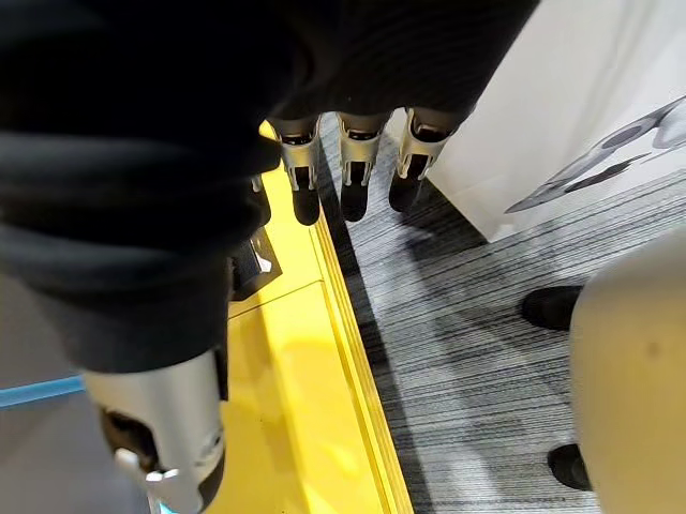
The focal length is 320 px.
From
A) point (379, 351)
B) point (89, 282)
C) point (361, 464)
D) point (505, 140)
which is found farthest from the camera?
point (379, 351)

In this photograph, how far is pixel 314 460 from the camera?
0.443 m

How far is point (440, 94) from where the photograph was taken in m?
0.071

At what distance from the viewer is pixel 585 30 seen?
0.406 feet

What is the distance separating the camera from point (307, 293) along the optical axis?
1.512ft

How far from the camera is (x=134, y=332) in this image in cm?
5.2

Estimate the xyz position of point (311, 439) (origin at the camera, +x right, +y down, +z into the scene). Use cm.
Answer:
(-2.7, 23.7, 44.7)

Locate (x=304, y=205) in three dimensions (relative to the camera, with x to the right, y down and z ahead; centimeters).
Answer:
(-1.3, -3.2, 15.9)

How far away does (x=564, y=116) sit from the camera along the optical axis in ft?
0.606

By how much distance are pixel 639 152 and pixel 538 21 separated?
0.890ft

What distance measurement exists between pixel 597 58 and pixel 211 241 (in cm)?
19.2

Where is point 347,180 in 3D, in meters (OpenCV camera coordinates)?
(0.007, -0.040, 0.144)

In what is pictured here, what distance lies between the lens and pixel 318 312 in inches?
17.68

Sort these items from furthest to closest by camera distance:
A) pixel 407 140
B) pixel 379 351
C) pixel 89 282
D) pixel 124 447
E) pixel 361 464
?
pixel 379 351
pixel 361 464
pixel 407 140
pixel 124 447
pixel 89 282

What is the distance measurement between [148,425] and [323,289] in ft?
1.282

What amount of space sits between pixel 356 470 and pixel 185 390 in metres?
0.426

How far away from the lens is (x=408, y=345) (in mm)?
597

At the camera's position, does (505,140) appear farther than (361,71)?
Yes

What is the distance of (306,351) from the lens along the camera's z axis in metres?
0.456

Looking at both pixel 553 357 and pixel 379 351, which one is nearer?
pixel 553 357

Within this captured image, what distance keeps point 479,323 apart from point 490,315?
2.2 cm

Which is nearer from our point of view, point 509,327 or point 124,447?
point 124,447

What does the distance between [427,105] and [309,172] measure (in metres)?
0.071
